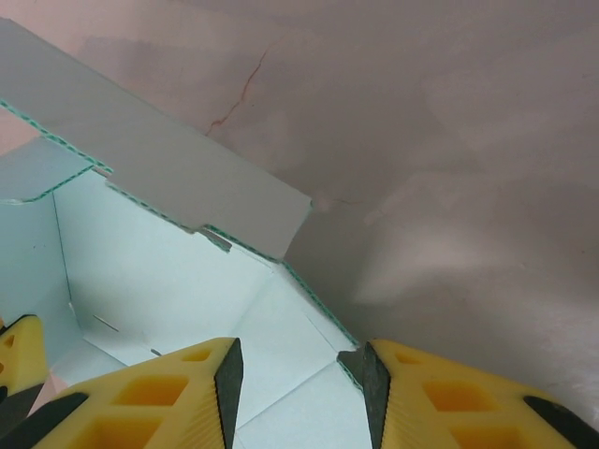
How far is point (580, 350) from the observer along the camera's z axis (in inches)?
3.74

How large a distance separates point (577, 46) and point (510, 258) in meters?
0.05

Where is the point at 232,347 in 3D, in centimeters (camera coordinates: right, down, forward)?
(-1.5, 2.8, 8.4)

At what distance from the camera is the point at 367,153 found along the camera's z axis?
124mm

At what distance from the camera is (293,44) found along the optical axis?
135 mm

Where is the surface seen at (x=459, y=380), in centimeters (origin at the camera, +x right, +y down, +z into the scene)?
(3.1, 3.0, 7.0)

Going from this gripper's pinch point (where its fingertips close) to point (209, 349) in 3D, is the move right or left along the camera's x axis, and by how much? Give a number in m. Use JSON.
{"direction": "left", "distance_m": 0.021}

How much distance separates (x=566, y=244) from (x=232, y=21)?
0.475ft

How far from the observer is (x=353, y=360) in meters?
0.15

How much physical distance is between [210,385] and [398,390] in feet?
0.11

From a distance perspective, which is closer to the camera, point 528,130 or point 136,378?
point 136,378

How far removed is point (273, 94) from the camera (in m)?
0.15

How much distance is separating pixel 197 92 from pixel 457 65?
12.5 cm

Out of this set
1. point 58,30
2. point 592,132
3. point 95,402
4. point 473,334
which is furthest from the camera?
point 58,30

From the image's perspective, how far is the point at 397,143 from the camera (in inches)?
4.59

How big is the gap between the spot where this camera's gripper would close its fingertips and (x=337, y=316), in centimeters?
5.9

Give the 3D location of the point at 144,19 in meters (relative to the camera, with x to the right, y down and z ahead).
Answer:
(-0.083, -0.111, 0.197)

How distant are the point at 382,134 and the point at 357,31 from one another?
34mm

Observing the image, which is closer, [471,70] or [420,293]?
[471,70]

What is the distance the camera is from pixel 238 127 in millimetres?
166

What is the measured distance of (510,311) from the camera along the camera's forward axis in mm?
105

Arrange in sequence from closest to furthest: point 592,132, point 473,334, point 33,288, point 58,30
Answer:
point 592,132 < point 473,334 < point 33,288 < point 58,30

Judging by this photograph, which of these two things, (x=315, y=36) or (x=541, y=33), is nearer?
(x=541, y=33)

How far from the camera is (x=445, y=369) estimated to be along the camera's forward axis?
0.07 meters

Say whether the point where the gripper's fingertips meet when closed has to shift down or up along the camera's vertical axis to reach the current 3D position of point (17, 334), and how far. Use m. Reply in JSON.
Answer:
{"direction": "down", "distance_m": 0.023}

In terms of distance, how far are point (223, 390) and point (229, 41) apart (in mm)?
140

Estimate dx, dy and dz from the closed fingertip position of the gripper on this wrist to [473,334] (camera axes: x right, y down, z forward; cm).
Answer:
(5.3, 0.1, 2.0)
